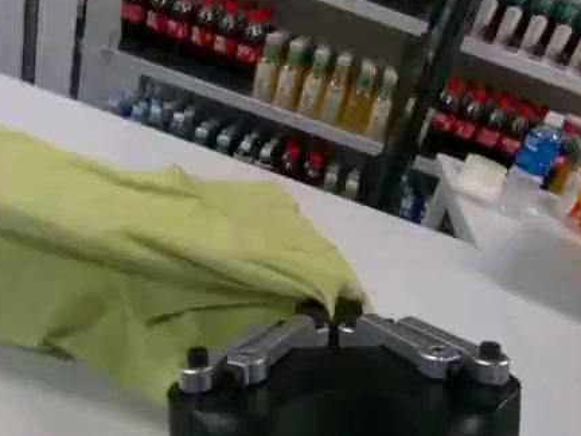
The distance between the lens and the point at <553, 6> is 1.16 metres.
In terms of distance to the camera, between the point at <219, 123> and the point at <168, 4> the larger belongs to the point at <219, 123>.
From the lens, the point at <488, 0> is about 1.16 metres away.
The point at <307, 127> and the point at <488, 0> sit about 0.60 metres from each other.
